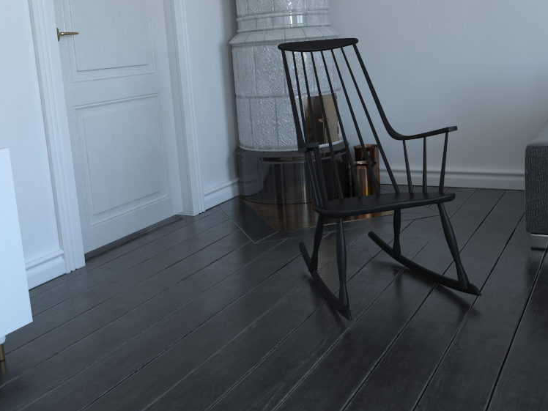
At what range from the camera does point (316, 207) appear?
8.38 ft

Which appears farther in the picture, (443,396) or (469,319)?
(469,319)

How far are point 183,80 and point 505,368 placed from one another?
249cm

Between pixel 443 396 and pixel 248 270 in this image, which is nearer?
pixel 443 396

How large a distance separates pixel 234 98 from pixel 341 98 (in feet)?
2.37

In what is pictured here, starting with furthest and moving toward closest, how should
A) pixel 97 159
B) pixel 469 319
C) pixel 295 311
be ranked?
pixel 97 159 → pixel 295 311 → pixel 469 319

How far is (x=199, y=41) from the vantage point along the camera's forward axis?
3.94 metres

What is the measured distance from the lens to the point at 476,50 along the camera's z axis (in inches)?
156

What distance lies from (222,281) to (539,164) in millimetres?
1479

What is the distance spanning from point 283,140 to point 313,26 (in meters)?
0.73

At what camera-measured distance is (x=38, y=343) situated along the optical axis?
2349 mm

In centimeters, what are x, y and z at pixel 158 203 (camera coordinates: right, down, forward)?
(-68, -1, 378)

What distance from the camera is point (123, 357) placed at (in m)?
2.20

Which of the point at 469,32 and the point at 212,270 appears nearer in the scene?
the point at 212,270

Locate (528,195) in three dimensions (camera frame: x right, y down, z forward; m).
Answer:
(1.13, -0.05, 2.92)

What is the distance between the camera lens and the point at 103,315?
8.41 feet

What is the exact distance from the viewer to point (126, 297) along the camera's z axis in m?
2.73

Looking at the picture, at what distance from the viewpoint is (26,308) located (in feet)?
7.28

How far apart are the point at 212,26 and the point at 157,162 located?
39.0 inches

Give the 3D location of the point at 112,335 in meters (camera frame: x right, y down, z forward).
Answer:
(-0.59, 0.47, 2.38)

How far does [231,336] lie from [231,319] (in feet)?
0.47

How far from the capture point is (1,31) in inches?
105

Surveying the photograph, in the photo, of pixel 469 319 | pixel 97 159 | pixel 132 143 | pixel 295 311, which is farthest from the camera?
pixel 132 143
